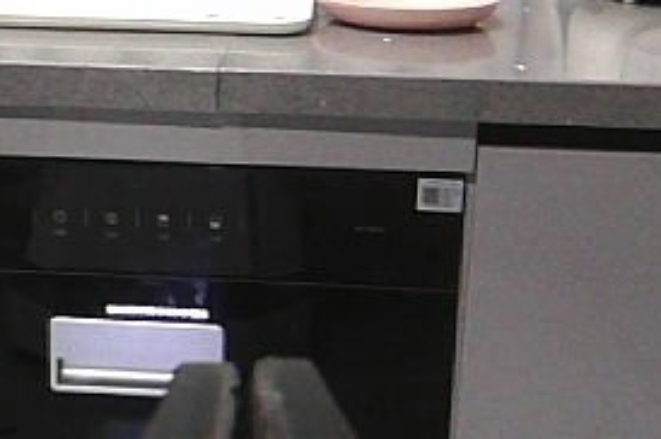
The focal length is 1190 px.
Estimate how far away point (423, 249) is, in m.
1.078
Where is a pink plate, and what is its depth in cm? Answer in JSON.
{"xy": [348, 6], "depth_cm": 123.1}
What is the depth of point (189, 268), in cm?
110.1
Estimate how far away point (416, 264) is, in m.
1.083
